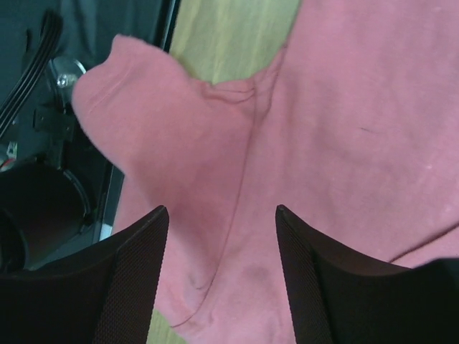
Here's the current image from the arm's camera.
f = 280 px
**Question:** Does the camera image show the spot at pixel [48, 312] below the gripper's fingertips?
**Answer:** Yes.

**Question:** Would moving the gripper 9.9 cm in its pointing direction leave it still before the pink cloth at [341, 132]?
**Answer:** No.

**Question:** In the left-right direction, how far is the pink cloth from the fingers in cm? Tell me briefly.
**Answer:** From here, 7.1 cm right.

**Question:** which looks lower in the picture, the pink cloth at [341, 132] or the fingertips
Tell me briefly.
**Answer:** The fingertips are lower in the picture.

